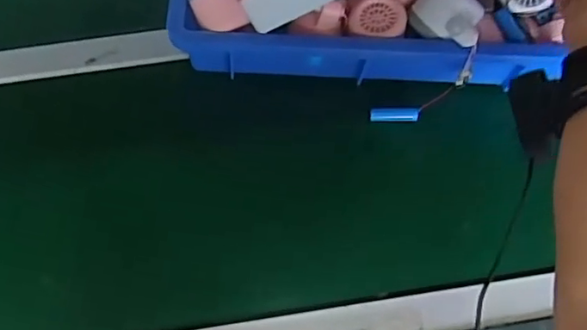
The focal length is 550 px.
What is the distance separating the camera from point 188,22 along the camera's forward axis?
0.559 m

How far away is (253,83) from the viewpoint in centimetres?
65.1

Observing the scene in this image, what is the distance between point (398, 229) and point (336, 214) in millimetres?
72

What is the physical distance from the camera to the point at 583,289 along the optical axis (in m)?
0.322

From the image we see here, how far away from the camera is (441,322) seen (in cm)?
53.4

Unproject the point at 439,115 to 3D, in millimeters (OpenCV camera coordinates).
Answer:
(150, -51, 597)

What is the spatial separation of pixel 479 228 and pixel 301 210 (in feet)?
0.645

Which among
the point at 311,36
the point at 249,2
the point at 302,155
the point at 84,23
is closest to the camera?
the point at 249,2

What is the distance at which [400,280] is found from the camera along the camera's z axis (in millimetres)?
610

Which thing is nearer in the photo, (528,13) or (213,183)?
(528,13)

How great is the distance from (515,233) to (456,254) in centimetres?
6.1

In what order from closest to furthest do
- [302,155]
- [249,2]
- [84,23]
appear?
[249,2]
[302,155]
[84,23]

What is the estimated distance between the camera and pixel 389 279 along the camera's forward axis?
615mm

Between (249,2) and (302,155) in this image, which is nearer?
(249,2)

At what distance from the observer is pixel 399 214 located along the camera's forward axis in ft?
2.021

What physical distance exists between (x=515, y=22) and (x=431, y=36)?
3.64 inches

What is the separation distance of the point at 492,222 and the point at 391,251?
10.9 centimetres

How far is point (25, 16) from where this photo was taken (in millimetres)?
861

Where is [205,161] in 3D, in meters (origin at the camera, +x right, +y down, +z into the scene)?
(-0.111, -0.004, 0.679)

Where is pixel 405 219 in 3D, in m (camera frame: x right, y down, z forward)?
(0.120, 0.060, 0.614)

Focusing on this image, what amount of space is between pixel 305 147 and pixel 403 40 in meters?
0.160

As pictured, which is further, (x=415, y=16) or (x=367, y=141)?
(x=367, y=141)

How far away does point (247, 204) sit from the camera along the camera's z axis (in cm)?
67.9
